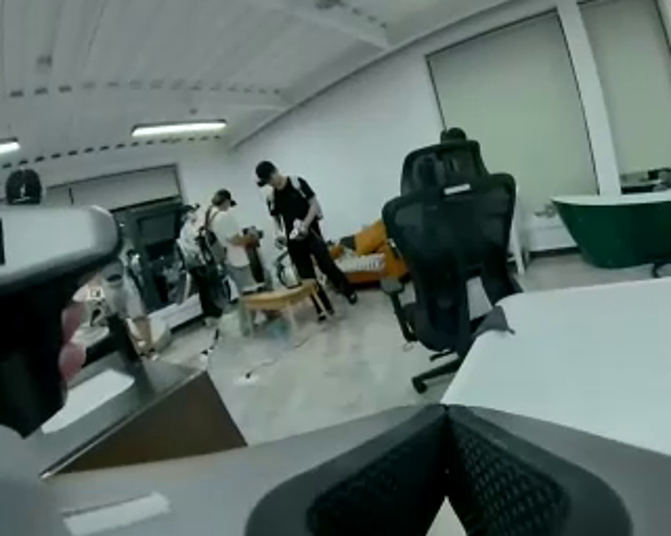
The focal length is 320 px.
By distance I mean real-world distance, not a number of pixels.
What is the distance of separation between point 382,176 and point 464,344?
3.08 meters

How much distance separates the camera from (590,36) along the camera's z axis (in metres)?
1.86

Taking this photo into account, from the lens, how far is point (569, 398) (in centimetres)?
57.3

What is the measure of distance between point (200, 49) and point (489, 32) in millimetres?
2868

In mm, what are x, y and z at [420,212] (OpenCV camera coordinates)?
(278, -187, 1029)

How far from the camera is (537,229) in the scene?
9.096 ft

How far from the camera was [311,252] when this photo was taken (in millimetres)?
3231

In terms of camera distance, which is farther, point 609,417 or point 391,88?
point 391,88

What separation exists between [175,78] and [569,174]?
4.21 m

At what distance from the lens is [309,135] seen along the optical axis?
4421mm

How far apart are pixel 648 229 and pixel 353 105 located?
358.5 cm

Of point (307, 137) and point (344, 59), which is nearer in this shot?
point (344, 59)

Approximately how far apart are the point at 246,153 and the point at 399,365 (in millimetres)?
4757

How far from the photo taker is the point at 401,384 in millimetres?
1712

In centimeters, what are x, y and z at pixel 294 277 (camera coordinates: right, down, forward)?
(-38.2, 8.9, 309.0)

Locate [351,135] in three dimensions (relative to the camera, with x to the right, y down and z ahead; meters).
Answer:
(0.137, -1.709, 3.965)

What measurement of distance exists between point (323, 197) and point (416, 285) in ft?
11.78

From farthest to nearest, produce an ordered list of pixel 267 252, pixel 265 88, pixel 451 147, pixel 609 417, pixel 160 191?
pixel 267 252
pixel 160 191
pixel 265 88
pixel 451 147
pixel 609 417

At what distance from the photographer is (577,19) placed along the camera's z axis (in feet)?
6.03

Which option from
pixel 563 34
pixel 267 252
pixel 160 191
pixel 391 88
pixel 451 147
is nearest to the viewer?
pixel 451 147

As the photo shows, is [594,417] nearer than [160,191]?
Yes

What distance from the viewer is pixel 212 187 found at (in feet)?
17.19

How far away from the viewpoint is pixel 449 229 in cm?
104.2
